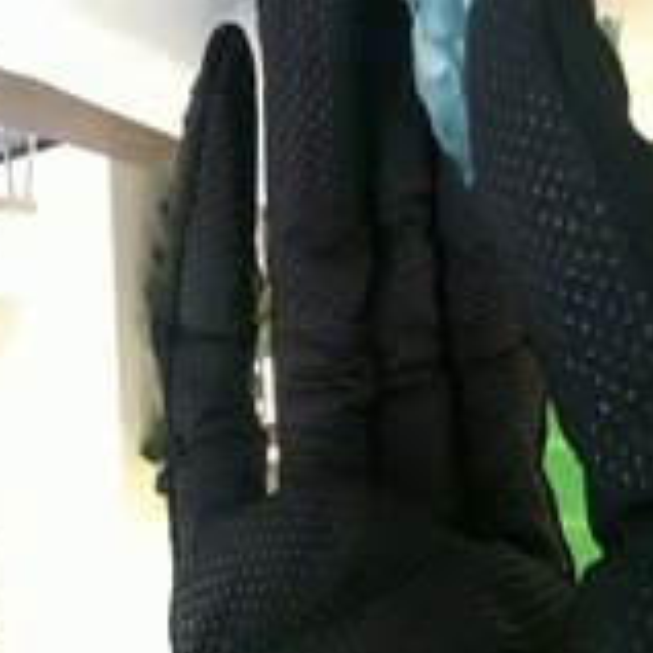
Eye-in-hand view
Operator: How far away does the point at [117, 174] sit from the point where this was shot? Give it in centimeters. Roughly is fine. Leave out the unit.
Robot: 281
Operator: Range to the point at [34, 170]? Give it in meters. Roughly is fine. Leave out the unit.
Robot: 2.93
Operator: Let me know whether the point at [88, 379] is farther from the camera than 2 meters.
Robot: Yes
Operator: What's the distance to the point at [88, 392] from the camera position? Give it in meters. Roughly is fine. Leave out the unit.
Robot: 2.86
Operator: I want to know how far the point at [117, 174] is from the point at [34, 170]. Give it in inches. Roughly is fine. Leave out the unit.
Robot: 21
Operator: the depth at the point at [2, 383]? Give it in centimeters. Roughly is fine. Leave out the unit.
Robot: 303
